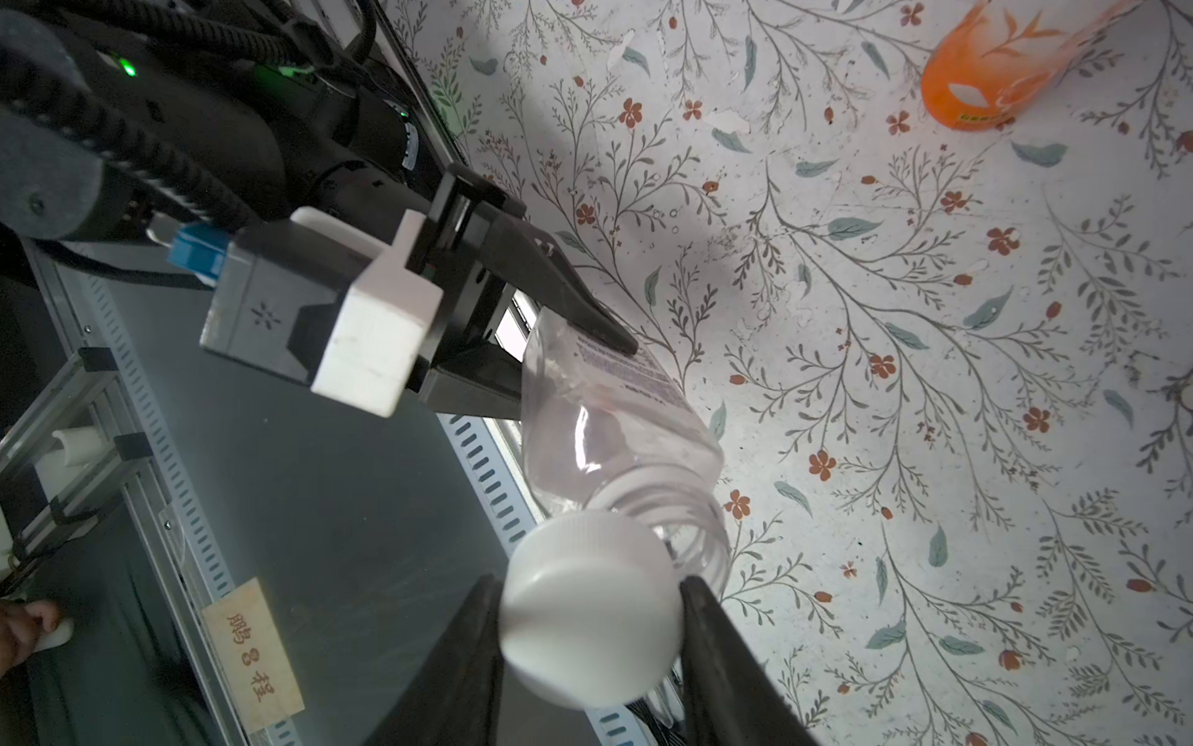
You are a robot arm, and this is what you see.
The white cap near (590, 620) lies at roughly 8 cm from the camera.
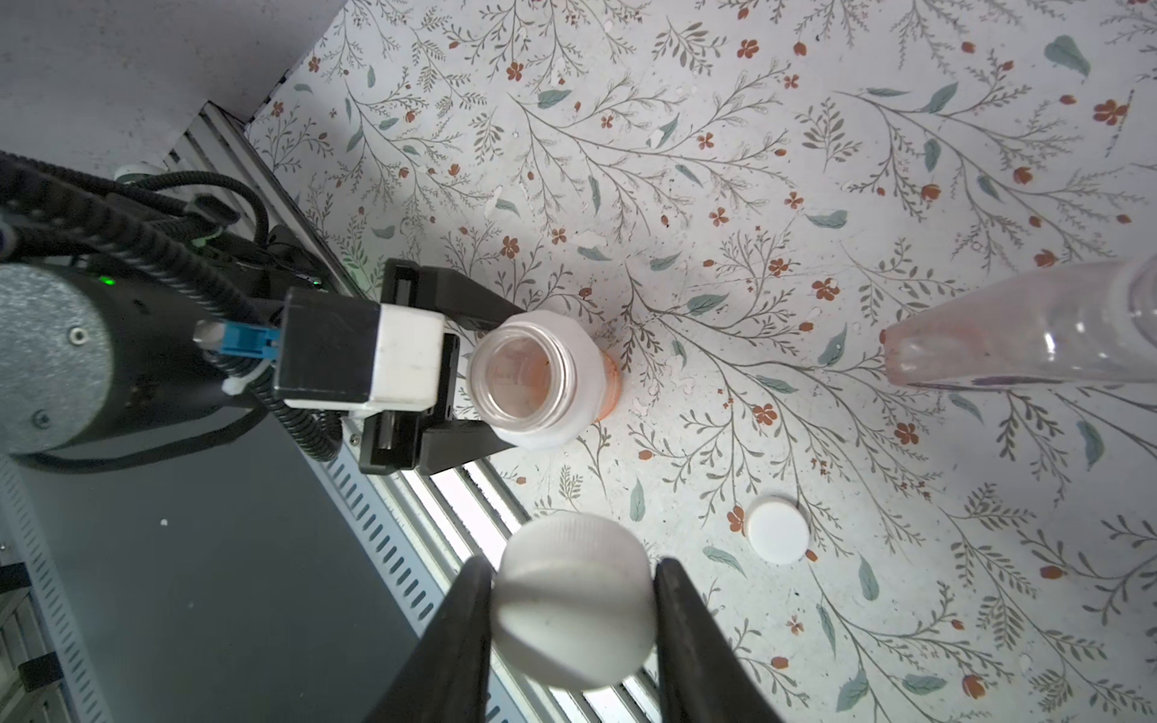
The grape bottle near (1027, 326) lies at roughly 17 cm from the camera.
